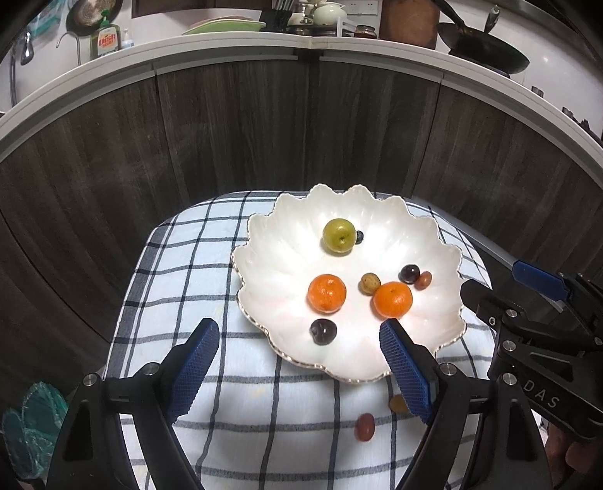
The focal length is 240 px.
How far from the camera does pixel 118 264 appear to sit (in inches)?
17.39

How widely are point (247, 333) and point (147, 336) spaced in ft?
0.42

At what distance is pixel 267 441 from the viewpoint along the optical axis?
0.17 meters

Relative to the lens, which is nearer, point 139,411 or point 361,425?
point 139,411

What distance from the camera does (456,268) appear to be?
26.1cm

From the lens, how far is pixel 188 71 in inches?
13.81

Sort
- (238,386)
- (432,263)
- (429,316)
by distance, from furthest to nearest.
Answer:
1. (432,263)
2. (429,316)
3. (238,386)

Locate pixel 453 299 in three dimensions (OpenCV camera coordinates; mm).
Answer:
(185, 64, 241)

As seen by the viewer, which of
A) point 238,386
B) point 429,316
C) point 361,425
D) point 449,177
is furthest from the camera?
point 449,177

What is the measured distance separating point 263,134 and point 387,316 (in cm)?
56.2

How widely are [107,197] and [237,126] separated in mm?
349

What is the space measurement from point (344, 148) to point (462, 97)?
380mm

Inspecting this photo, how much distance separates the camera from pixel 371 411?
0.19 m

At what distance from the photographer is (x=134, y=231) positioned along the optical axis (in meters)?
0.45

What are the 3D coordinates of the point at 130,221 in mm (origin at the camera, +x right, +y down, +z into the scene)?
(-379, -57, 428)

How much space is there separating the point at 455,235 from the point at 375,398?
34.1 centimetres

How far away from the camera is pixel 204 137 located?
0.48 meters

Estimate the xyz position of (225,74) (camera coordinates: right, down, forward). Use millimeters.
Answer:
(-168, -391, 417)

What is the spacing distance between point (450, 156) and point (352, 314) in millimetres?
454

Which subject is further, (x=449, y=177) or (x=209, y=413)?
(x=449, y=177)

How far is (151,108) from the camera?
342 mm

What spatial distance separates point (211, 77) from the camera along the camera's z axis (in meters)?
0.40

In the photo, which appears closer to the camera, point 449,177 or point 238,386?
point 238,386
